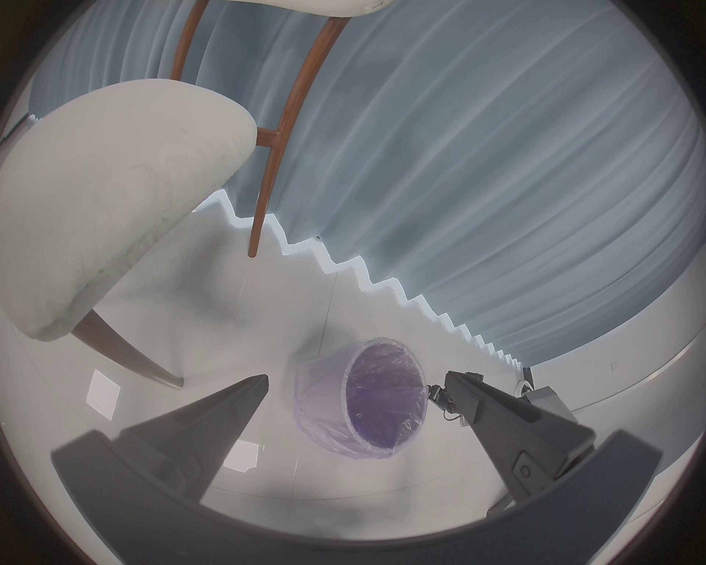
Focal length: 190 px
(1) How far does the camera sit from the spot at pixel (355, 223)?
A. 269.2 centimeters
B. 58.6 centimeters
C. 125.6 centimeters
Solution: B. 58.6 centimeters
(2) Is the spot at pixel (312, 178) at less than 100 centimeters from the camera?
A. No
B. Yes
Solution: B. Yes
(3) Could you figure out which of the spot at pixel (374, 122) and the spot at pixel (417, 232) is farther away?
A. the spot at pixel (374, 122)
B. the spot at pixel (417, 232)
Solution: B. the spot at pixel (417, 232)
(4) Does the spot at pixel (499, 352) lie farther from the camera than the spot at pixel (416, 205)?
A. No
B. Yes
Solution: B. Yes
(5) is the spot at pixel (199, 266) closer than 20 centimeters to the camera
A. No
B. Yes
Solution: A. No
(6) Now find how far the spot at pixel (199, 266) is from the spot at pixel (417, 232).
A. 47.0 centimeters
B. 20.7 centimeters
C. 70.9 centimeters
D. 31.2 centimeters
Solution: C. 70.9 centimeters
(7) Not the pixel distance, the real one: how far is the spot at pixel (416, 205) from the spot at pixel (374, 122)?
A. 14.6 centimeters
B. 26.0 centimeters
Solution: B. 26.0 centimeters
